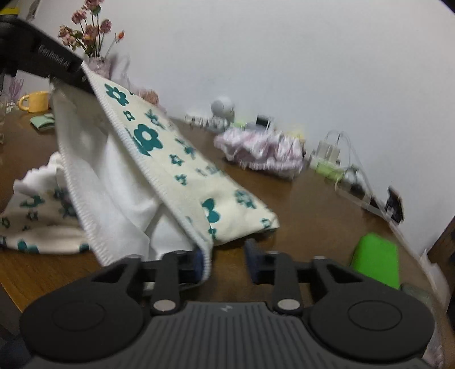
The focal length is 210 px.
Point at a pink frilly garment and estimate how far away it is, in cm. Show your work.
Position in the image: (275, 153)
Endpoints: (214, 139), (302, 160)
Span in the image = sqrt((302 - 214)^2 + (160 - 139)^2) = 90 px
Physical span ≈ 19.2 cm
Distance from the camera = focal length * physical span / span in the image = 210 * 19.2 / 90 = 44.8 cm
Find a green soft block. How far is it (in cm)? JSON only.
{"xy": [375, 259], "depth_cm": 19.8}
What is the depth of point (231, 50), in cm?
67.8
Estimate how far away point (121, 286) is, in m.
0.06
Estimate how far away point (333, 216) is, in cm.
34.7
